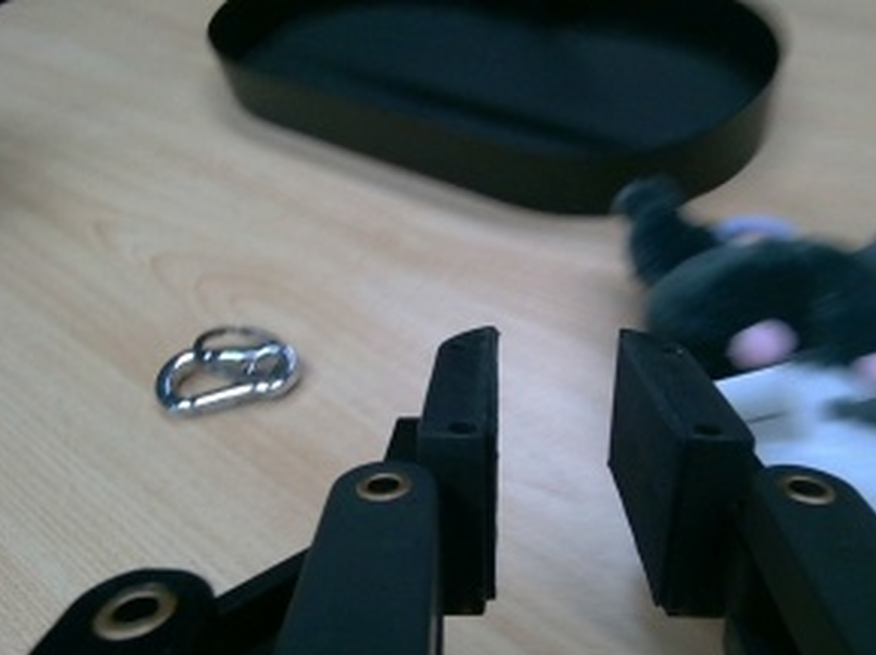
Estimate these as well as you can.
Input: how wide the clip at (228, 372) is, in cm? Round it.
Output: 5 cm
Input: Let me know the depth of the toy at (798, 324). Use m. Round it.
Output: 0.15 m
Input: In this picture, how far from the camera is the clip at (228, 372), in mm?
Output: 219 mm
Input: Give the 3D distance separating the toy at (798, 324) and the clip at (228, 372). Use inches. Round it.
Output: 7 in
